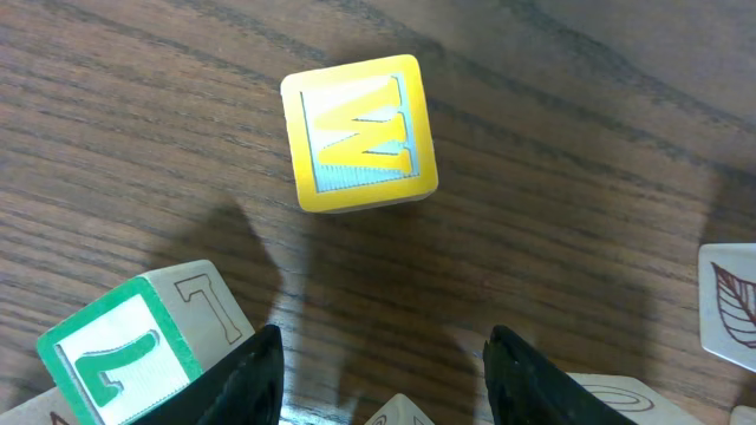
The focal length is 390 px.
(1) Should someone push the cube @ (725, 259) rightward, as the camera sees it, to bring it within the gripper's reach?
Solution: No.
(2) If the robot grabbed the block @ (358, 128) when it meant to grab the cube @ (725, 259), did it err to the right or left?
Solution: Left.
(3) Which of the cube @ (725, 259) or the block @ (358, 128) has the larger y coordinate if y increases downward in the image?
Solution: The cube.
